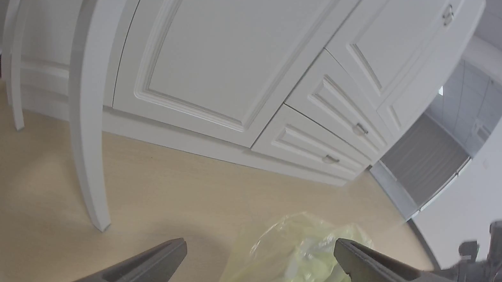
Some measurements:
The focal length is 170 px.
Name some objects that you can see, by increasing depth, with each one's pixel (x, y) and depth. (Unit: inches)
1. white cabinet: [326, 94]; 18.0 in
2. white cabinet: [292, 137]; 21.6 in

